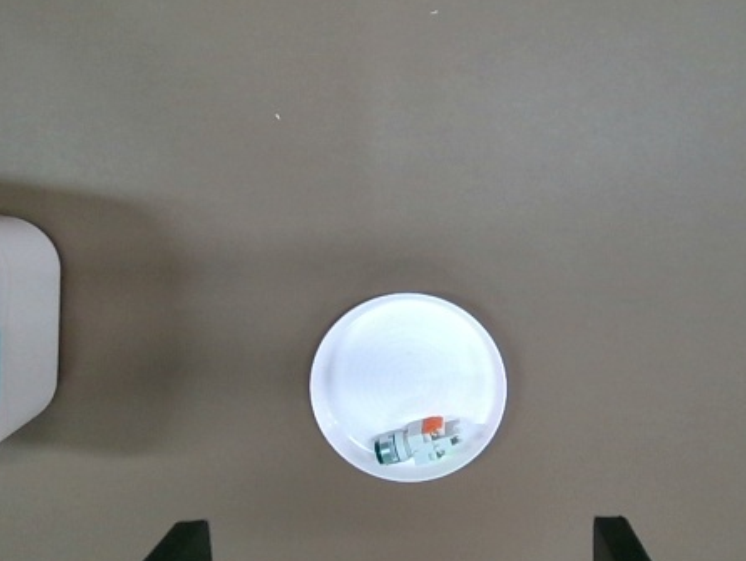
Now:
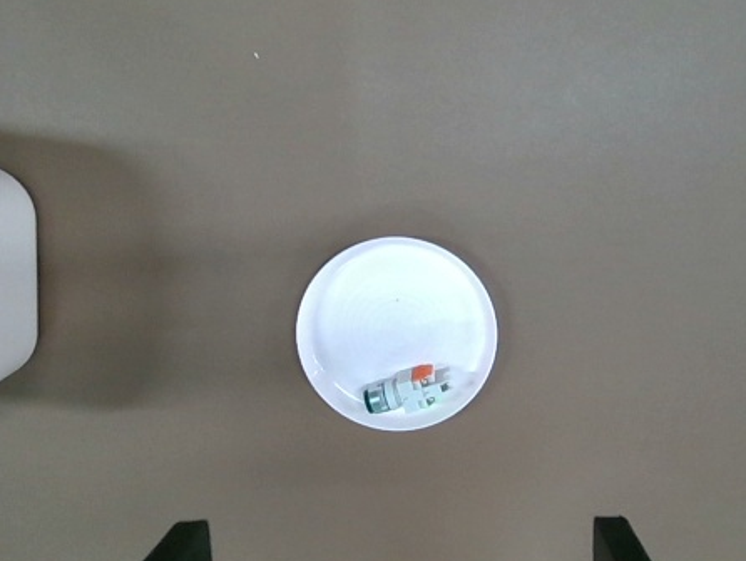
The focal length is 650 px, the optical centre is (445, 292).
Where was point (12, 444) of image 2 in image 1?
[29, 487]
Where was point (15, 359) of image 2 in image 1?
[36, 405]
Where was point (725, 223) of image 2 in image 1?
[731, 282]
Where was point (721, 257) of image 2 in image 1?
[728, 314]
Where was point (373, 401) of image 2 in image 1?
[384, 452]
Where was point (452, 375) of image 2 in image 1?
[462, 428]
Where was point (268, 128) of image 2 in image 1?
[287, 185]
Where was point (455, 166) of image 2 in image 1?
[468, 224]
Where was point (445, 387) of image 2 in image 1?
[455, 440]
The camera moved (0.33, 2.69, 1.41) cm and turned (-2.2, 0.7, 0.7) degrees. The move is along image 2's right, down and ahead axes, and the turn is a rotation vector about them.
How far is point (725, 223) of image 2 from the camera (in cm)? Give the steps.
In image 1: (731, 282)
Lens distortion: small
Corrected for the turn = (731, 282) rotated by (2.2, -0.7, -0.7) degrees = (722, 254)
Disparity in y = 254 − 223 = 31 px
Pixels from centre = 254 − 292 = -38 px
Depth = (focal length × move down − pixels from centre × move ahead) ÷ disparity = (650 × 2.69 − (-38) × 1.41) ÷ 31 = (1748.5 − (-53.58)) ÷ 31 = 1802.08 ÷ 31 = 58.1 cm
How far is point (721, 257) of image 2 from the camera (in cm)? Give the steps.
In image 1: (728, 314)
Lens distortion: small
Corrected for the turn = (728, 314) rotated by (2.2, -0.7, -0.7) degrees = (719, 286)
Disparity in y = 286 − 257 = 29 px
Pixels from centre = 286 − 292 = -6 px
Depth = (focal length × move down − pixels from centre × move ahead) ÷ disparity = (650 × 2.69 − (-6) × 1.41) ÷ 29 = (1748.5 − (-8.46)) ÷ 29 = 1756.96 ÷ 29 = 60.6 cm
